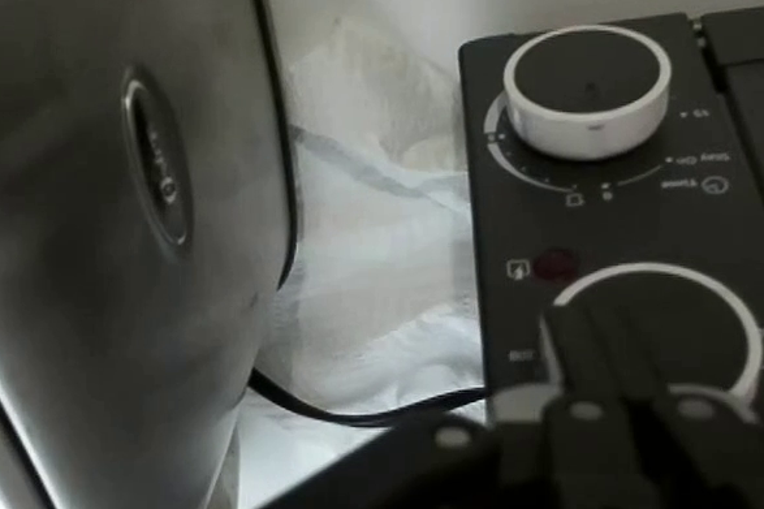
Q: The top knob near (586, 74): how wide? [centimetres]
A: 3.9cm, roughly.
